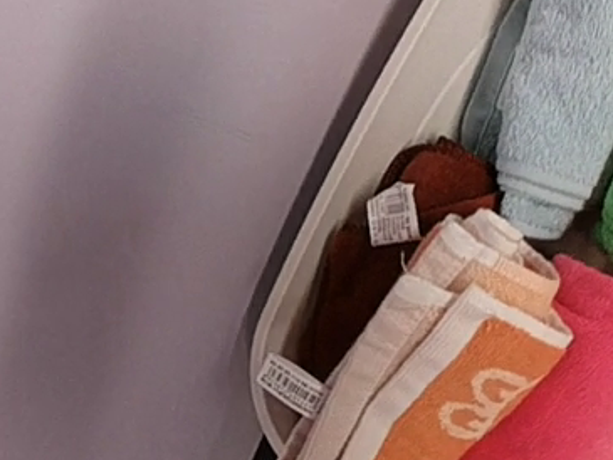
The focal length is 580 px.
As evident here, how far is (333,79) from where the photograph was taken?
12.48 inches

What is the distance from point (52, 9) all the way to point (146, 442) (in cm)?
25.7

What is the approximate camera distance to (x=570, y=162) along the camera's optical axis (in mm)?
242

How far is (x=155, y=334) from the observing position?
0.30m

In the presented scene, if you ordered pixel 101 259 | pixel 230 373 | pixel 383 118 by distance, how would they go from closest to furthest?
pixel 101 259 → pixel 383 118 → pixel 230 373

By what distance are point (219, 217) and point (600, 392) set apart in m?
0.20

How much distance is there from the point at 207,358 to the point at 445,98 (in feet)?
0.67

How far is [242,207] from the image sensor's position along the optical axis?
311 mm

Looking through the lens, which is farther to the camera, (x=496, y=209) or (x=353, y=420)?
(x=496, y=209)

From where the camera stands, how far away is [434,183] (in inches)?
10.76

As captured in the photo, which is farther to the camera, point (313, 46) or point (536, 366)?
point (313, 46)

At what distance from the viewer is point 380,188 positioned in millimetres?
303

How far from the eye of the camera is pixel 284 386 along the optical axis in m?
0.24

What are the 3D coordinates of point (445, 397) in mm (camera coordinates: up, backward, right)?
(-63, -211, 54)

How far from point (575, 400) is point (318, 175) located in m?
0.19

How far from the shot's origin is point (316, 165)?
0.34 meters

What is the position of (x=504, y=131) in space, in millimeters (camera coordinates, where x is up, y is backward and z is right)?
(46, -257, 93)

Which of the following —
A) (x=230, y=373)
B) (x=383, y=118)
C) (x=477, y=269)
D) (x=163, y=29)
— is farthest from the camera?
(x=230, y=373)

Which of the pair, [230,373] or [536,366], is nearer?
[536,366]

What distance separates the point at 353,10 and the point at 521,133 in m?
0.12

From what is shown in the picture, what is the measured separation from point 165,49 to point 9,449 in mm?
217

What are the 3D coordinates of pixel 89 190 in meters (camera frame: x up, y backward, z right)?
(0.018, -0.241, -0.095)

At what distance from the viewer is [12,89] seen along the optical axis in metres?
0.20
